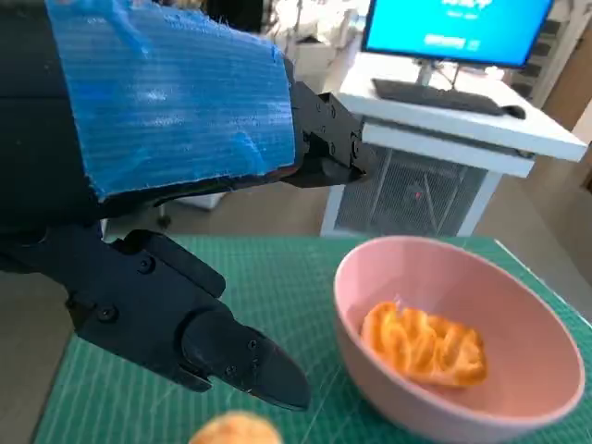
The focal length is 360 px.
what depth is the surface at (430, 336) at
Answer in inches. The z-distance from the camera to the surface at (430, 336) is 12.7 inches.
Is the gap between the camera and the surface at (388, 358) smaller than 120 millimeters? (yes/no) no
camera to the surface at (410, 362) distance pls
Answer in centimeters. The distance between the lens and the surface at (410, 362) is 29.8 centimeters.
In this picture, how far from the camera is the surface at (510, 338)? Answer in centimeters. The surface at (510, 338) has a depth from the camera of 32.4 centimeters.
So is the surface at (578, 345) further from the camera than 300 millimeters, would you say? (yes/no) yes
